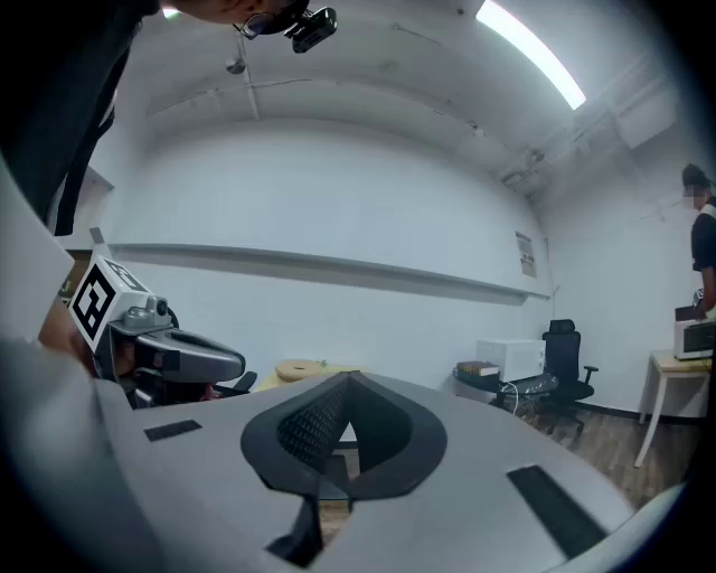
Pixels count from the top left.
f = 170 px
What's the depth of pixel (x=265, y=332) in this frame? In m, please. ~1.12 m.
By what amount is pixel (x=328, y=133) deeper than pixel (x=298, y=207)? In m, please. ~0.21 m.
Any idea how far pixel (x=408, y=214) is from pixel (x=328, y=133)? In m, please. ~1.21 m.
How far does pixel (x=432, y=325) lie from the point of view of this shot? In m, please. ~1.35 m.
